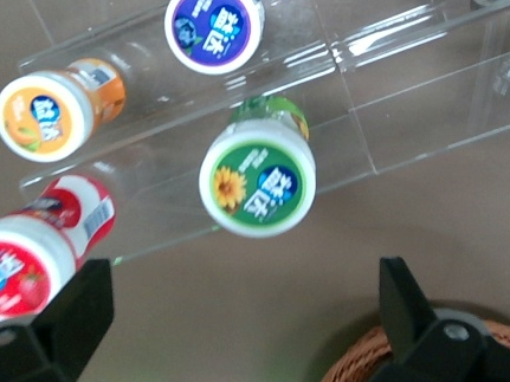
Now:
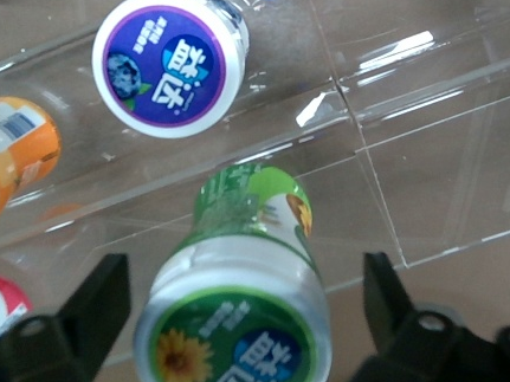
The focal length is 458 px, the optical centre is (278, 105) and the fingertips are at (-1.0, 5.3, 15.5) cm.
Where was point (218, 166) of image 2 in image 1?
[243, 100]
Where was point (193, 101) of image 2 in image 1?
[229, 48]
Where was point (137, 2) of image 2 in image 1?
out of view
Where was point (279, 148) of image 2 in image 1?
[285, 86]
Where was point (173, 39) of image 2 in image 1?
[217, 8]
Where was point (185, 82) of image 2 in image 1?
[224, 36]
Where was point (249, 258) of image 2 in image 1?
[268, 128]
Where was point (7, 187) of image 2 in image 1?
[97, 115]
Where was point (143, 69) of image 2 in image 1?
[198, 27]
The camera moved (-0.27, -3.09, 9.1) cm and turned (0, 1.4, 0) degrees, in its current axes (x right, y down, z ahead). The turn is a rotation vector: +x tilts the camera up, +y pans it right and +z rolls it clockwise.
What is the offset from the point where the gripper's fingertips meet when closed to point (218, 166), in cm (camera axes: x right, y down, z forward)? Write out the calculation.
In image 1: (243, 100)
Lens distortion: small
Without the rotation = (243, 100) rotated by (0, -1.4, 0) degrees = (232, 100)
Parallax in y = 100 - 166 = -66 px
Pixels from centre = 100 - 105 = -5 px
Depth = (focal length · move down - pixels from centre · move ahead) / parallax = (458 · (-3.09) - (-5) · 9.1) / (-66) = (-1415.22 - (-45.5)) / (-66) = -1369.72 / (-66) = 20.8 cm
Right of the camera = (x - centre x) · depth / focal length = (218 - 278) · 20.8 / 458 = -2.7 cm
Down from the camera = (y - centre y) · depth / focal length = (166 - 105) · 20.8 / 458 = 2.8 cm
Offset = (right, down, depth) - fingertips = (-2.7, 2.8, 20.8) - (-1.0, 5.3, 15.5) = (-1.7, -2.5, 5.3) cm
Between the fingers? no
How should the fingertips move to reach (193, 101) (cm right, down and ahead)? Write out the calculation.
In image 1: (229, 48)
Lens distortion: small
Without the rotation = (229, 48) rotated by (0, -1.4, 0) degrees = (218, 48)
Parallax in y = 48 - 101 = -53 px
Pixels from centre = 48 - 105 = -57 px
Depth = (focal length · move down - pixels from centre · move ahead) / parallax = (458 · (-3.09) - (-57) · 9.1) / (-53) = (-1415.22 - (-518.7)) / (-53) = -896.52 / (-53) = 16.9 cm
Right of the camera = (x - centre x) · depth / focal length = (193 - 278) · 16.9 / 458 = -3.1 cm
Down from the camera = (y - centre y) · depth / focal length = (101 - 105) · 16.9 / 458 = -0.1 cm
Offset = (right, down, depth) - fingertips = (-3.1, -0.1, 16.9) - (-1.0, 5.3, 15.5) = (-2.1, -5.4, 1.4) cm
Between the fingers? no
